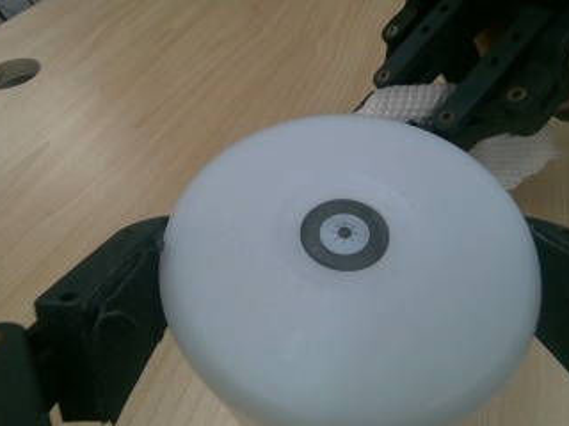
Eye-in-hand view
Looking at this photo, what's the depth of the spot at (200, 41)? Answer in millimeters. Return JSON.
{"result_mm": 373}
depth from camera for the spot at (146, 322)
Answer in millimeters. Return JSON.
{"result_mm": 78}
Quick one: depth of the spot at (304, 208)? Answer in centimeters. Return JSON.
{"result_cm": 7.9}
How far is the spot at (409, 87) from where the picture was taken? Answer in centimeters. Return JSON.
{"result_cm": 14.5}
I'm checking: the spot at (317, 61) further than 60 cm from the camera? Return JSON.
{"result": false}
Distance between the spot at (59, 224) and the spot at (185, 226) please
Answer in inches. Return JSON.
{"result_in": 8.0}
